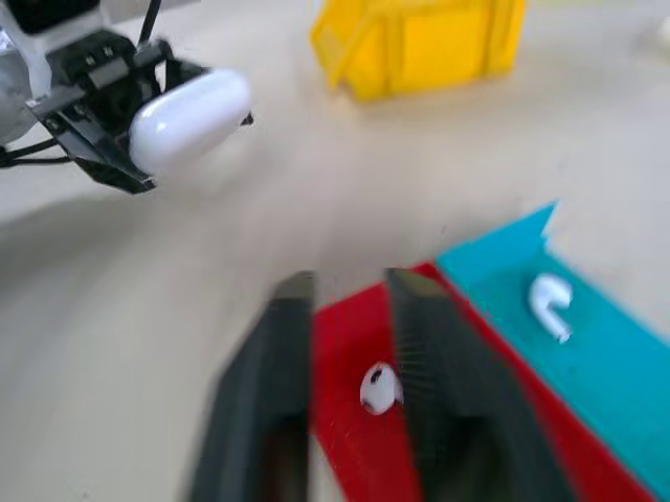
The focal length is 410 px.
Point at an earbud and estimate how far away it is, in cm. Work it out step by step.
Location: (550, 292)
Edges: (549, 332), (551, 274)
Apparent size = sqrt((551 - 549)^2 + (332 - 274)^2) = 58 px
Real size: about 2.9 cm
Depth = focal length * real size / apparent size = 410 * 2.9 / 58 = 20.5 cm
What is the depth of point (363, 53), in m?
0.347
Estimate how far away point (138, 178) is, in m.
0.200
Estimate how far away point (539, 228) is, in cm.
21.7
